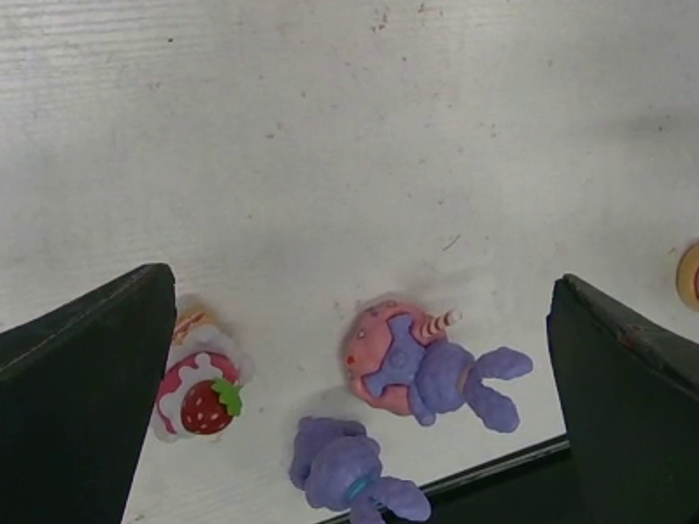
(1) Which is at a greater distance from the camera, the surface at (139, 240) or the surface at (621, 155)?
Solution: Depth comparison of the surface at (139, 240) and the surface at (621, 155): the farther is the surface at (621, 155).
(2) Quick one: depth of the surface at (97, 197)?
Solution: The photo places the surface at (97, 197) at a depth of 30.9 cm.
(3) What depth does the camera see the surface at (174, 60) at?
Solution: The camera is separated from the surface at (174, 60) by 31.0 cm.
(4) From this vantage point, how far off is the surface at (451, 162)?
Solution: The surface at (451, 162) sits 37.8 cm from the camera.
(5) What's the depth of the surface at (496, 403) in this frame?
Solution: The camera sees the surface at (496, 403) at a depth of 32.3 cm.
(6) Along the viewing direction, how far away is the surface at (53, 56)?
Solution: The surface at (53, 56) is at a depth of 29.0 cm.
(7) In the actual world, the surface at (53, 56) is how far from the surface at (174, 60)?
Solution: The estimated distance from the surface at (174, 60) to the surface at (53, 56) is 5.0 cm.
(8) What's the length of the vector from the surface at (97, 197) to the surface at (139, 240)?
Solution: The direct distance between the surface at (97, 197) and the surface at (139, 240) works out to 2.7 cm.
